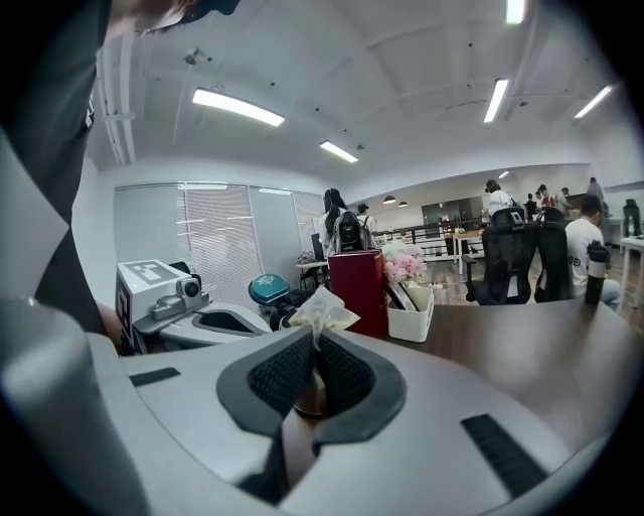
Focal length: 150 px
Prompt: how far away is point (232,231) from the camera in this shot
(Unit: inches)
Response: 94.7 in

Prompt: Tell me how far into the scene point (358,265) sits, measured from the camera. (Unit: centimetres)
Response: 46.0 cm

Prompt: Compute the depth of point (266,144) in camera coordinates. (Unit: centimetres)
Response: 288.5 cm

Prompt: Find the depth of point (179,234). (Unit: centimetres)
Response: 180.1 cm

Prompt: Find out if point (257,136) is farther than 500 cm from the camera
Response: no

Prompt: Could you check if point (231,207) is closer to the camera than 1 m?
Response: no

